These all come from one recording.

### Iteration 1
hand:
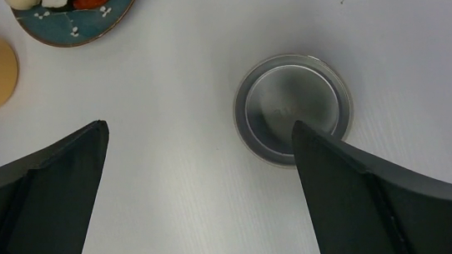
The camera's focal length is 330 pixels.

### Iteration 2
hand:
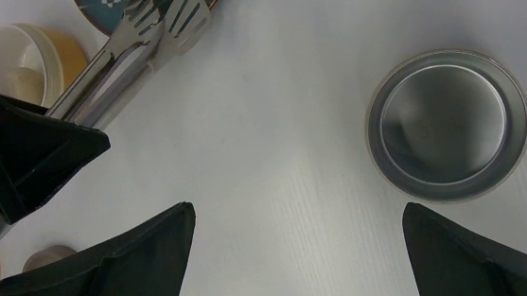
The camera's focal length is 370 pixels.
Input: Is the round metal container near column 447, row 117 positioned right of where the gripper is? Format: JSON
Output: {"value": true}
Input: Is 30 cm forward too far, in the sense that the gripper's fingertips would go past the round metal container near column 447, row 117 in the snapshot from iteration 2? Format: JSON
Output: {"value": true}
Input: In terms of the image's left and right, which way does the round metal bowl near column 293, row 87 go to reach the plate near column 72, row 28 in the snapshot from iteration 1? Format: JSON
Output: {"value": "left"}
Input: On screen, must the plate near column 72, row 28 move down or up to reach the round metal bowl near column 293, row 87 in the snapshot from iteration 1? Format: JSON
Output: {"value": "down"}
